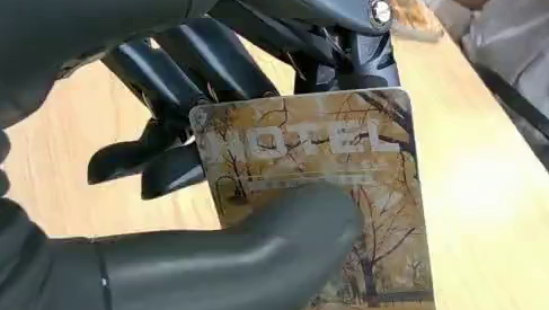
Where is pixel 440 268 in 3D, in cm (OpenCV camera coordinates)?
(11.2, 7.8, 31.9)

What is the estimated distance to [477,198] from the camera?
1.265 feet

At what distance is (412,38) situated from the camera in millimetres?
499

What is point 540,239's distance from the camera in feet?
1.285

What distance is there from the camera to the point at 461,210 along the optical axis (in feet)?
1.202

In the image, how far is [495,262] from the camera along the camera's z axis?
348mm

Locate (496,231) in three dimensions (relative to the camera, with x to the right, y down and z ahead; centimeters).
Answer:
(17.9, 6.3, 37.1)

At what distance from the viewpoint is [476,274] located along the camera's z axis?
1.087 ft

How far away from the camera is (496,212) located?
1.268ft

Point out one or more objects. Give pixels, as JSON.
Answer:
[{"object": "card", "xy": [388, 233]}]

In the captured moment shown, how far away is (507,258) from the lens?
357mm
